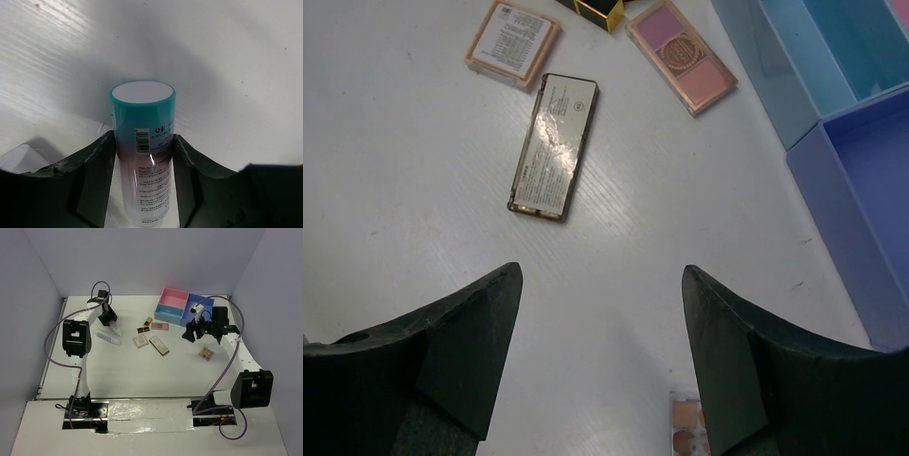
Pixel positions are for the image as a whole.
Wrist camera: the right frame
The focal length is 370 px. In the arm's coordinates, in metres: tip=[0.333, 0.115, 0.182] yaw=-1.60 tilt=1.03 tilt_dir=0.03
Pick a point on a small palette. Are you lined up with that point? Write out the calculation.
Small palette: pixel (689, 427)
Where the gripper would land if it went straight down: (628, 278)
Gap right in the image ≈ 0.047 m
Gap up in the image ≈ -0.117 m
Image right, in the arm's axes = (cos(yaw), sin(yaw)) = (cos(-1.60), sin(-1.60)) = (-0.029, -1.000)
Image up, in the arm's axes = (-sin(yaw), cos(yaw)) = (1.000, -0.029)
Move = gap right * image right + gap up * image up = 0.047 * (-0.029, -1.000) + (-0.117) * (1.000, -0.029) = (-0.118, -0.044) m
Target = tip + move = (0.333, 0.115) + (-0.118, -0.044) = (0.215, 0.071) m
Distance to move = sqrt((-0.118)^2 + (-0.044)^2) = 0.126 m
Lined up (within 0.02 m)? 0.126 >= 0.02, so no
